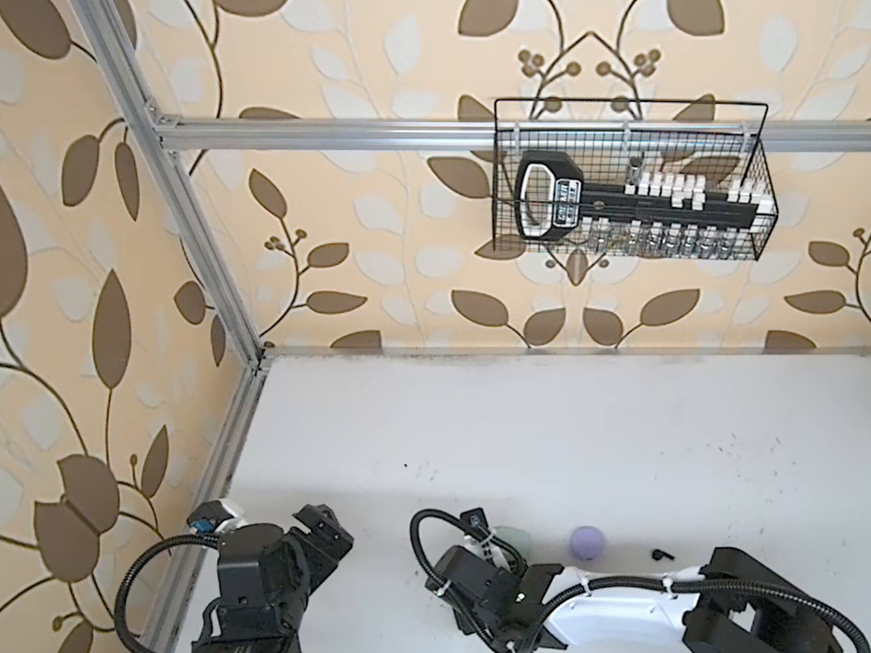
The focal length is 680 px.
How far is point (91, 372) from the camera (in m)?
0.844
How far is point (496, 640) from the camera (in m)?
0.712
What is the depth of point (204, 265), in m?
1.102
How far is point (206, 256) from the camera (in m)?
1.082
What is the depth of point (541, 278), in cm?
113.8
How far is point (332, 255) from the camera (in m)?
1.106
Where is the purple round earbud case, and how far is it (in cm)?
(586, 543), 97.3 cm
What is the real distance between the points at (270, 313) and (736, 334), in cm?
84.0
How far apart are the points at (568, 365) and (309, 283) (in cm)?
46.8
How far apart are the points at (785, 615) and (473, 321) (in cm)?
81.3
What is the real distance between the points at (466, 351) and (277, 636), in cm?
72.6
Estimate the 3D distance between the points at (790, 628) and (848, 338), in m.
0.854
